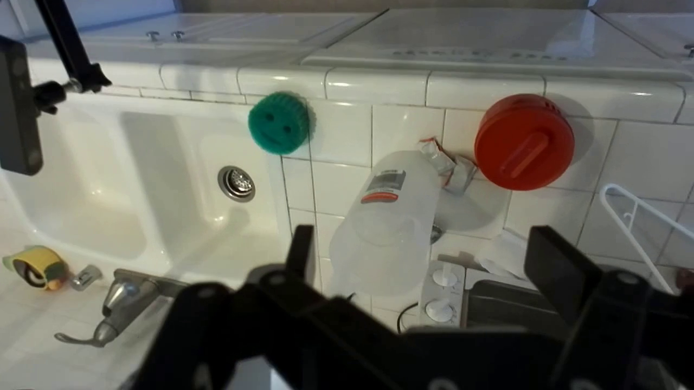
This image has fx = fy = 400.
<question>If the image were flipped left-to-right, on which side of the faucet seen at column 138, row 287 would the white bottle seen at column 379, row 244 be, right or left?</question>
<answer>Left</answer>
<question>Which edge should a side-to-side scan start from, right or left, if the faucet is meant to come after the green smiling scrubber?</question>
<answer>Right</answer>
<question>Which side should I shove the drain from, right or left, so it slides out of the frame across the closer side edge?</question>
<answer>Right</answer>
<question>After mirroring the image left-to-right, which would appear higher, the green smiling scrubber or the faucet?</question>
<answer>The green smiling scrubber</answer>
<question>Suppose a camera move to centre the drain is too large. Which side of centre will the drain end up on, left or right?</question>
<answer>Right</answer>
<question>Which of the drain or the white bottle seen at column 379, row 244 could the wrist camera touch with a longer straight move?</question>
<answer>The drain</answer>
